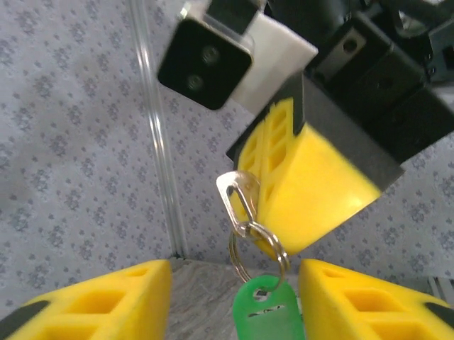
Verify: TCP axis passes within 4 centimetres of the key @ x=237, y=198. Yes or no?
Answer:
Yes.
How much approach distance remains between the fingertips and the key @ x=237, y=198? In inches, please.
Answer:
0.6 inches.
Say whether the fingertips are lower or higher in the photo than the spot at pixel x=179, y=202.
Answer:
Lower.
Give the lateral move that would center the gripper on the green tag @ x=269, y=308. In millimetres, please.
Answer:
11 millimetres right.
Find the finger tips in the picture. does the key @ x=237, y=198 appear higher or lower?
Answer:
Higher.
